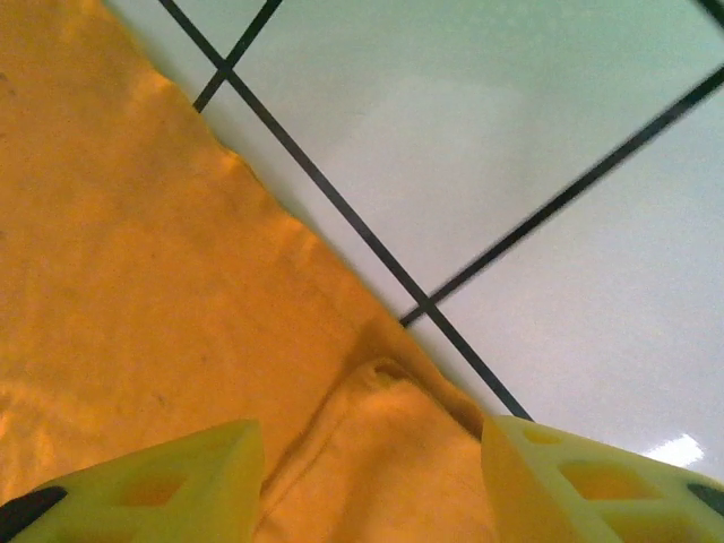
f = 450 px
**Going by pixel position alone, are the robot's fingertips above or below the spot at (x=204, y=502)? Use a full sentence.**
The robot's fingertips appear above the spot at (x=204, y=502) in the picture.

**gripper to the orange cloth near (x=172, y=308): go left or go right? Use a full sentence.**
The lateral correction needed for the orange cloth near (x=172, y=308) is to the left.

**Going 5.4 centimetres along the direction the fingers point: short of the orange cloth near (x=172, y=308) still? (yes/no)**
yes

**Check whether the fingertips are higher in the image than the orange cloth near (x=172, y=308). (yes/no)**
No.

